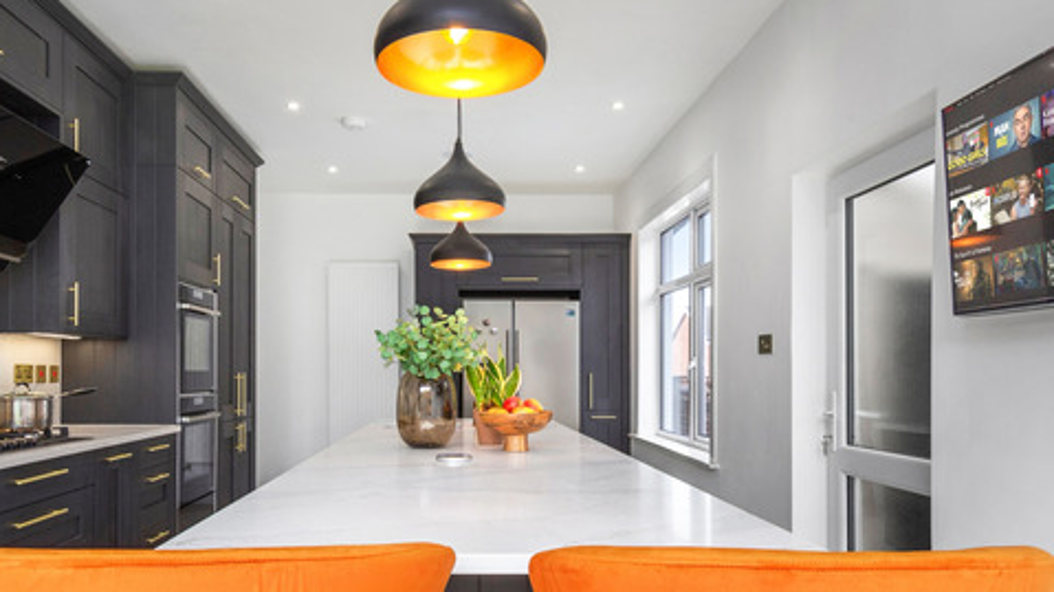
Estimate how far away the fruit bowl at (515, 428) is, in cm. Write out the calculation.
Endpoints: (477, 414), (552, 415)
Real size ≈ 23.7 cm
Apparent size = √((552 - 477)² + (415 - 414)²) = 75 px
Focal length ≈ 740 px
Depth = focal length · real size / apparent size = 740 · 23.7 / 75 = 233.8 cm
